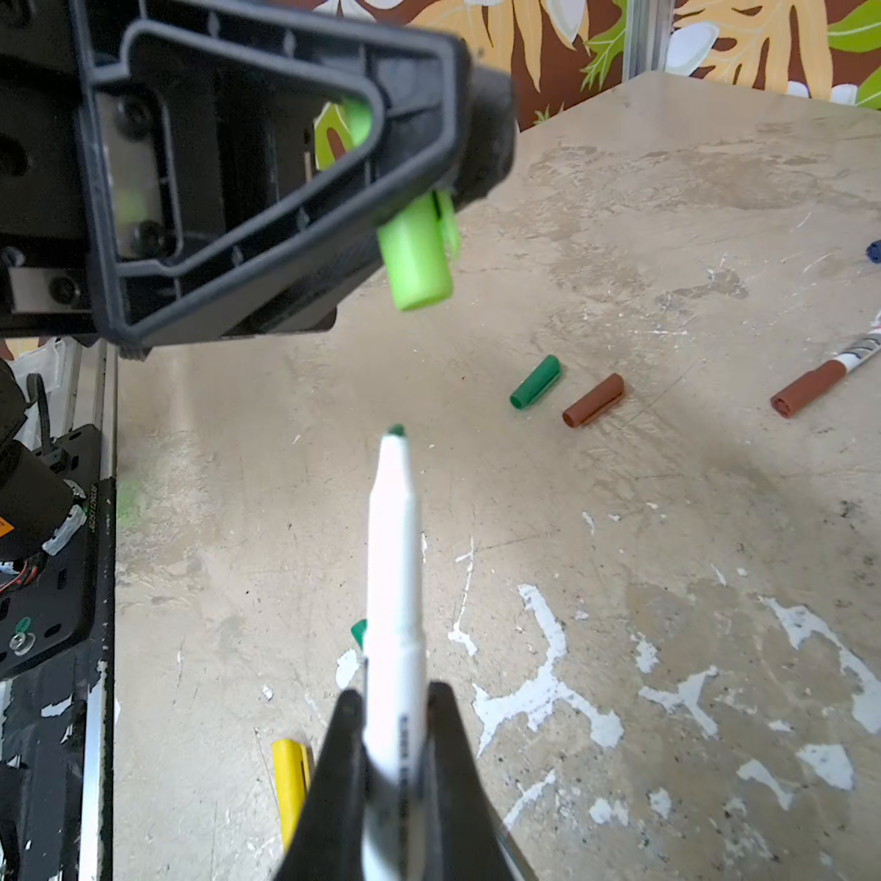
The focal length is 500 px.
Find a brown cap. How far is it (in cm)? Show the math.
Pixel: (604, 396)
Edges: (566, 424), (623, 381)
Size in pixels = sqrt((623 - 566)^2 + (424 - 381)^2) = 71 px
True size: about 4.4 cm
Depth = focal length * true size / size in pixels = 500 * 4.4 / 71 = 31.0 cm
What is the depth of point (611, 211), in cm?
43.6
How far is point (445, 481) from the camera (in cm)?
30.3
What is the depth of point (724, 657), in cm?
20.7
